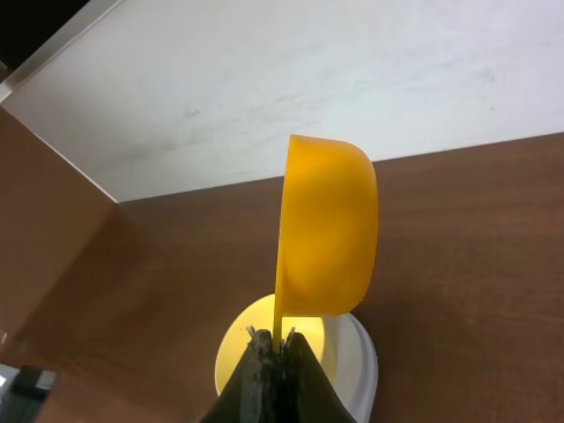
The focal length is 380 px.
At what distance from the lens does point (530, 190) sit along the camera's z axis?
16.20 inches

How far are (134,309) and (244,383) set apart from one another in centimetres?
67.3

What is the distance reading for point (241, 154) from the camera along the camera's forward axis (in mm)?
699

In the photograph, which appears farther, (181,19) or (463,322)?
(181,19)

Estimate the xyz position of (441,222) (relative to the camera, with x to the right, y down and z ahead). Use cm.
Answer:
(18.8, 1.3, 44.7)

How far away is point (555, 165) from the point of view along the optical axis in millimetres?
415

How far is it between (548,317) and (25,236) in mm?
1016

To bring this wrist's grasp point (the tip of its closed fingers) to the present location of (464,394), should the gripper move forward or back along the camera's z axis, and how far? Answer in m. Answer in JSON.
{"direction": "forward", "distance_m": 0.223}

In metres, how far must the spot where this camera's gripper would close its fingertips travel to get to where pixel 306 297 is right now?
0.01

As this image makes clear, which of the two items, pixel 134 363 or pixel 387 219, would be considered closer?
pixel 387 219

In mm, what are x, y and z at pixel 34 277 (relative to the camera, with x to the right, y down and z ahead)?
(-588, 158, 904)

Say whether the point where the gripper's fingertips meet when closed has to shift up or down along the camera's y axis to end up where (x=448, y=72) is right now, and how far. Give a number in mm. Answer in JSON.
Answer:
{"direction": "up", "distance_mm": 196}

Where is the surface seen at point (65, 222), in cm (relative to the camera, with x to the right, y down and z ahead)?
(-55.3, 2.8, 97.3)

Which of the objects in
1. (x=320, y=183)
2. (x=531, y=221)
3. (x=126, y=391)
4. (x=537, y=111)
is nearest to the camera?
(x=320, y=183)

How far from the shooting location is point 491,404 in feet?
0.99

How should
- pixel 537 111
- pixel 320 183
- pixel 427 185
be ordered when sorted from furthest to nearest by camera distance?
1. pixel 427 185
2. pixel 537 111
3. pixel 320 183

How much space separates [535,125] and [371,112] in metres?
0.20

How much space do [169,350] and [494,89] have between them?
1.782ft

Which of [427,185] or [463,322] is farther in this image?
[427,185]

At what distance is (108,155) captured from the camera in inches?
35.15

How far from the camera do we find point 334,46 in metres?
0.47

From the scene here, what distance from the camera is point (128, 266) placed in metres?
0.79

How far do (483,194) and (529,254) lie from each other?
97 millimetres

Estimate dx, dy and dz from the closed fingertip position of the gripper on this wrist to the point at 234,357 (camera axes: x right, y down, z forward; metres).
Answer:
(-0.048, 0.112, 0.289)

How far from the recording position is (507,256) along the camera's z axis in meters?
0.38

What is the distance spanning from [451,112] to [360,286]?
0.44 m

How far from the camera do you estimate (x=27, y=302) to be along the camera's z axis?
887 mm
